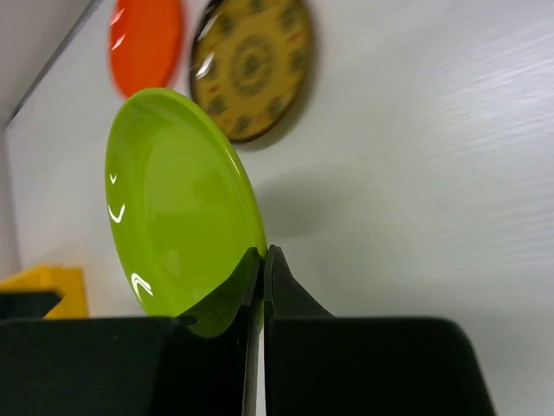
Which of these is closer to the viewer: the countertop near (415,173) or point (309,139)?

countertop near (415,173)

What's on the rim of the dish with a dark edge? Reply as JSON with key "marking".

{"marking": "a ring of repeated dark motifs"}

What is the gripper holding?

a lime green plate

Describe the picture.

A black gripper holds a lime green plate by its edge above a pale surface, with a red-orange round item, a patterned yellow-brown dish and a yellow object nearby.

